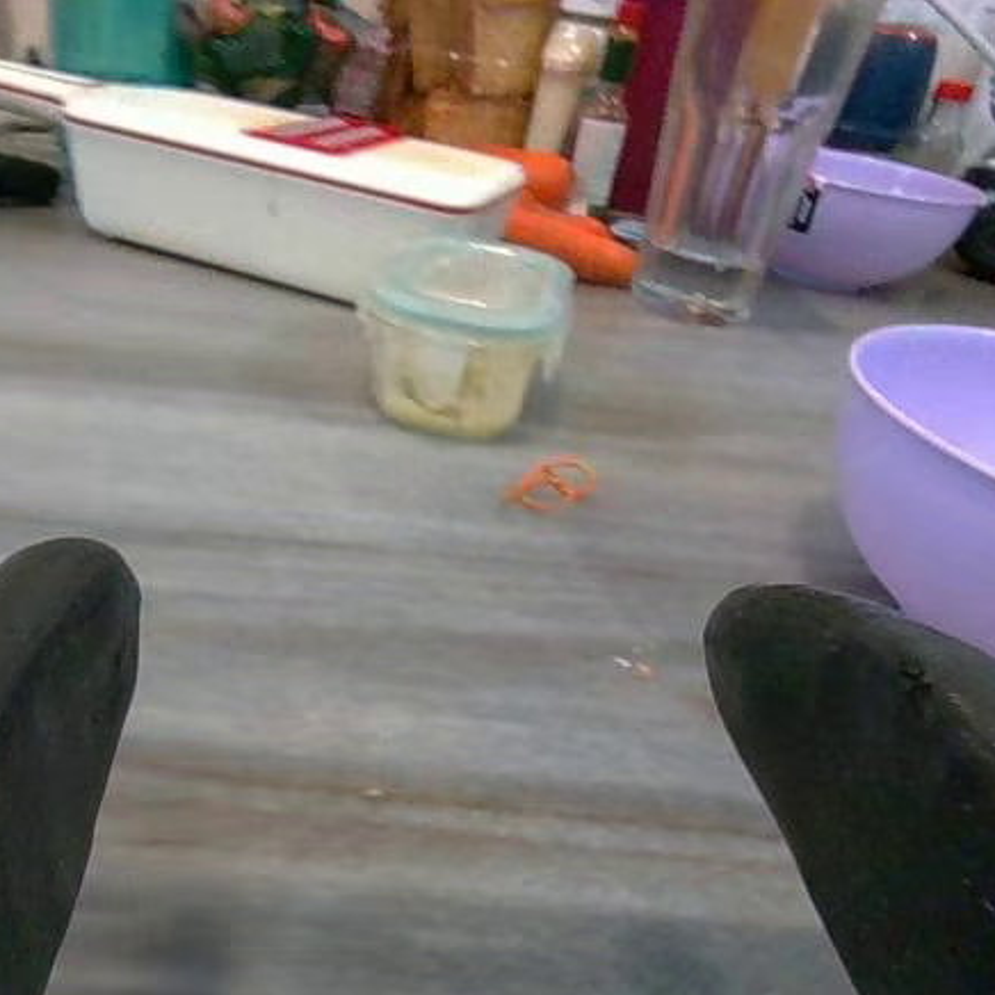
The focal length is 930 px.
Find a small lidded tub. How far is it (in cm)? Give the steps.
Location: (471, 336)
Endpoints: (363, 328), (563, 348)
Size in pixels = √((563 − 363)² + (348 − 328)²) = 201 px
Actual size ≈ 6.7 cm
Depth = focal length × actual size / size in pixels = 930 × 6.7 / 201 = 31.0 cm
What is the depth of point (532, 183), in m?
0.54
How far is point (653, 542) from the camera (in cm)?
26.4
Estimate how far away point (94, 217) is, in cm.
43.8
